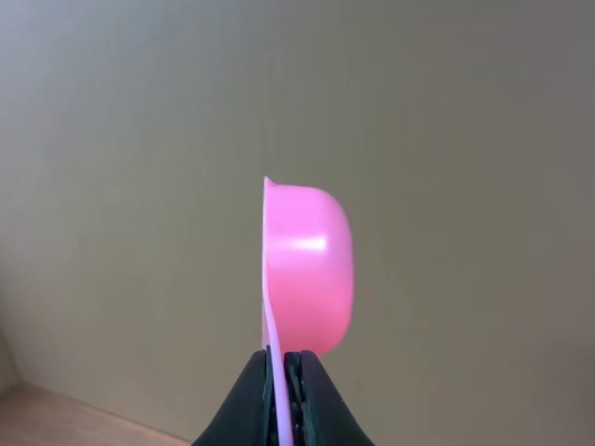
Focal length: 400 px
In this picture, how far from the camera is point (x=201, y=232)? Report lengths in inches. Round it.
The camera is 20 inches from point (x=201, y=232).
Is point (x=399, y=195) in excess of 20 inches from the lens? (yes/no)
no
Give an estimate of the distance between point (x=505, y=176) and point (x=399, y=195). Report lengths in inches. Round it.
Around 3 inches.
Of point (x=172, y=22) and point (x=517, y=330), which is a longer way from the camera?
That would be point (x=172, y=22).
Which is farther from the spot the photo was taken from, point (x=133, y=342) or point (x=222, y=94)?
Point (x=133, y=342) lies farther out.
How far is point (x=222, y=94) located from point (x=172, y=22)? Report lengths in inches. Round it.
Estimated: 4 inches.
